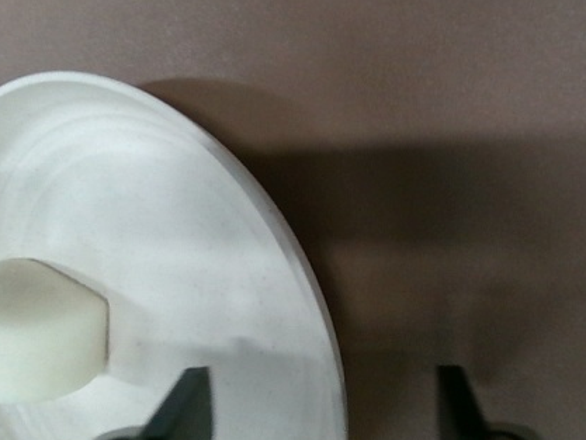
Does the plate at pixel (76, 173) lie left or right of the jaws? left
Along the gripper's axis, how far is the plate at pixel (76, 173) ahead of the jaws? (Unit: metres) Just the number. 0.04
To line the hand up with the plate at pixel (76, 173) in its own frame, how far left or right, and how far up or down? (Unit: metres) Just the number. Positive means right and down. (-0.09, -0.06)
